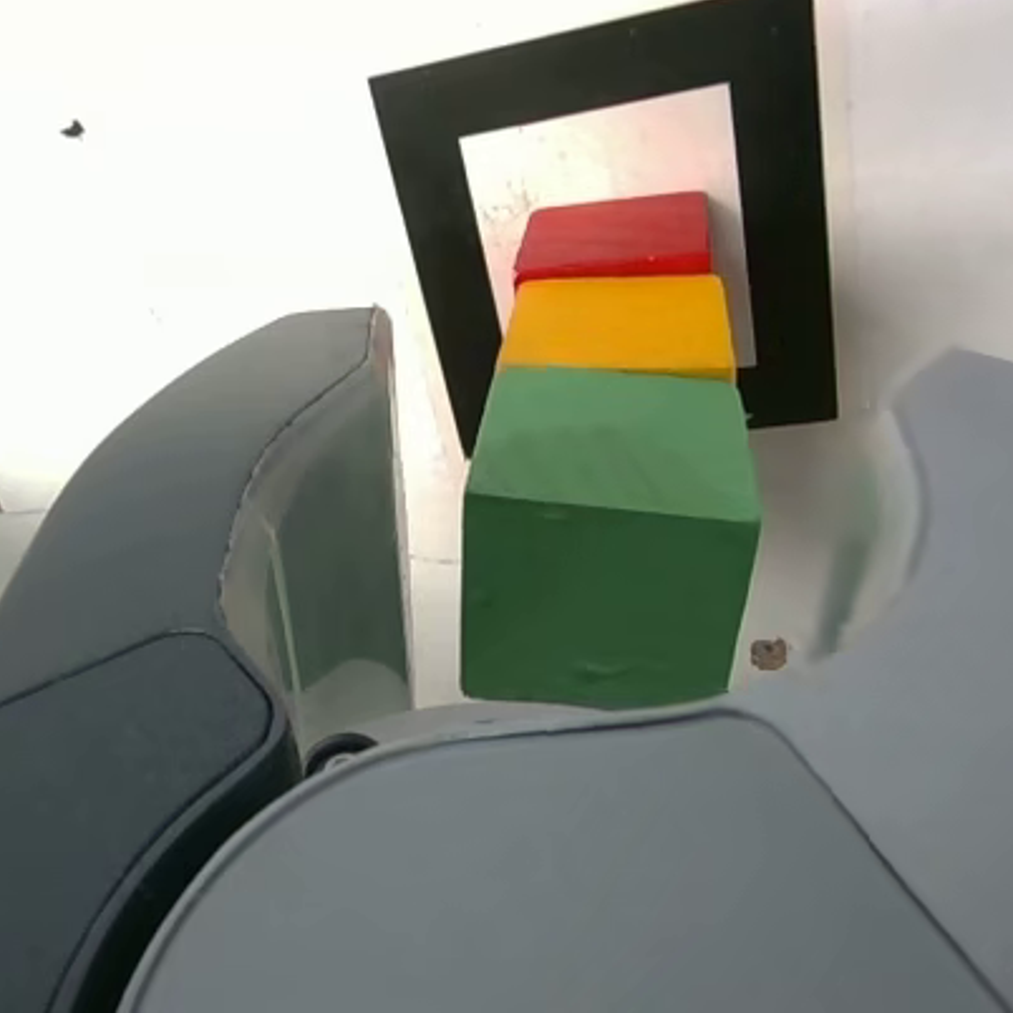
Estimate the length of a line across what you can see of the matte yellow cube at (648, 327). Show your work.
Real span ≈ 3.9 cm
Edges: (510, 327), (729, 327)
Span in pixels = 729 − 510 = 219 px
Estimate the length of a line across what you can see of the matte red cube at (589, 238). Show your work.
Real span ≈ 3.9 cm
Edges: (523, 242), (707, 232)
Span in pixels = √((707 − 523)² + (242 − 232)²) = 184 px
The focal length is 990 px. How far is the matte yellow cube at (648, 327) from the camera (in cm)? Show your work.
Depth = focal length × real span ÷ span in pixels = 990 × 3.9 ÷ 219 = 17.6 cm
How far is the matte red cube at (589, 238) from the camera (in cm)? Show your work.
Depth = focal length × real span ÷ span in pixels = 990 × 3.9 ÷ 184 = 21.0 cm
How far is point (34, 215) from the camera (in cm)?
27.0
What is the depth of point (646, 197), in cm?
23.0
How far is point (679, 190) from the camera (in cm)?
22.8
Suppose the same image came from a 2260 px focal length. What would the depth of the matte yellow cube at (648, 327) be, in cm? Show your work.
Depth = focal length × real span ÷ span in pixels = 2260 × 3.9 ÷ 219 = 40.2 cm
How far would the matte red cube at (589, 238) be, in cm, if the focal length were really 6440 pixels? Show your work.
Depth = focal length × real span ÷ span in pixels = 6440 × 3.9 ÷ 184 = 136.5 cm
